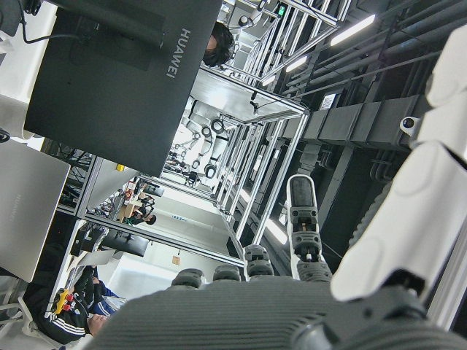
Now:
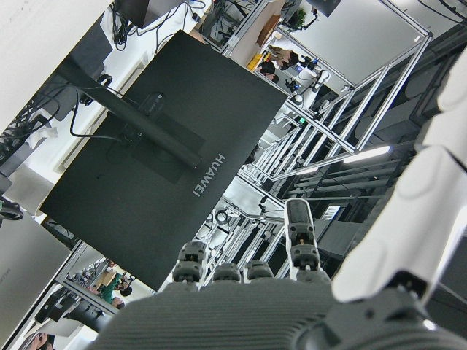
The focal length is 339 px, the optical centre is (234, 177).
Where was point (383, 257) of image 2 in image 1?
on the gripper
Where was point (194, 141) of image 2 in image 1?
[154, 20]
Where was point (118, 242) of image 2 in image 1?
[109, 141]
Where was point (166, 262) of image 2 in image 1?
[159, 149]
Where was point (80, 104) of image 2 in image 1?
[27, 14]
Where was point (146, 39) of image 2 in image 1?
out of view
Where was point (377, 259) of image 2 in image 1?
on the gripper
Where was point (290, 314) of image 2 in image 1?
on the gripper
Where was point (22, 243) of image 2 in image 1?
[23, 168]
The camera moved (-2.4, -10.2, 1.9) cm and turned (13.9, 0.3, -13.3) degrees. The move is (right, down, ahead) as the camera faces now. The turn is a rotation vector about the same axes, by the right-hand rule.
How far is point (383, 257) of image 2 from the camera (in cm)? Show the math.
Match in image 1: it moves with the camera, so can't triangulate
Estimated depth ~ 9.0 cm
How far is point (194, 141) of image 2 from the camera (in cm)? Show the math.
Match in image 1: (154, 20)
Lens distortion: small
Without the rotation = (154, 20) rotated by (-13.9, -0.3, 13.3) degrees = (185, 98)
Parallax in y = 98 - 141 = -43 px
Pixels from centre = 98 - 177 = -79 px
Depth = (focal length * move down - pixels from centre * move ahead) / parallax = (339 * (-10.2) - (-79) * 1.9) / (-43) = (-3457.8 - (-150.1)) / (-43) = -3307.7 / (-43) = 76.9 cm
